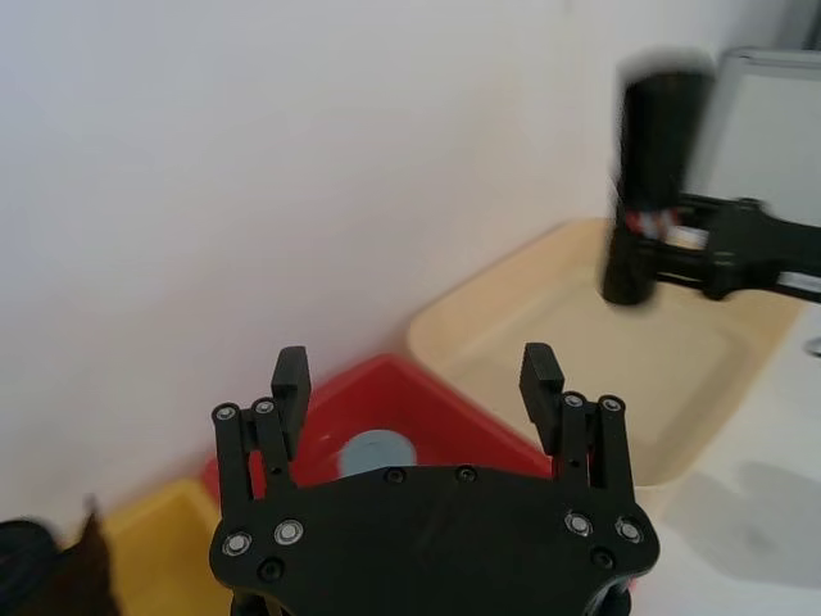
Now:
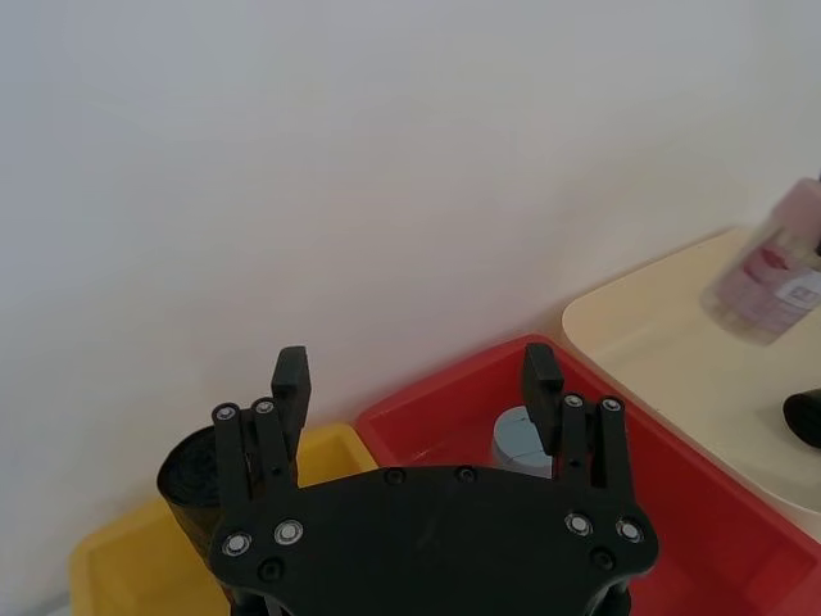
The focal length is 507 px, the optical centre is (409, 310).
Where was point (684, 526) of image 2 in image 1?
hidden
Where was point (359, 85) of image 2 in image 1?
[56, 146]
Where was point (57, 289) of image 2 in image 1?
out of view
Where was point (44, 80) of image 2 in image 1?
out of view
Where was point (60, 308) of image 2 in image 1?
out of view
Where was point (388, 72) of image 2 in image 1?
[91, 129]
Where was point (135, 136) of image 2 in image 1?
out of view
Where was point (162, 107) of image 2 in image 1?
out of view
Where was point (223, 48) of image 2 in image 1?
out of view
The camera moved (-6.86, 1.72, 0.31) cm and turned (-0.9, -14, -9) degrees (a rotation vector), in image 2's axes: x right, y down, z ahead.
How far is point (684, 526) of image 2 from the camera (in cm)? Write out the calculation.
Match in image 1: hidden, so can't triangulate
Estimated depth: about 34.6 cm
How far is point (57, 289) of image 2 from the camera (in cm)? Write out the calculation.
Match in image 1: out of view, so can't triangulate
Estimated depth: about 24.3 cm
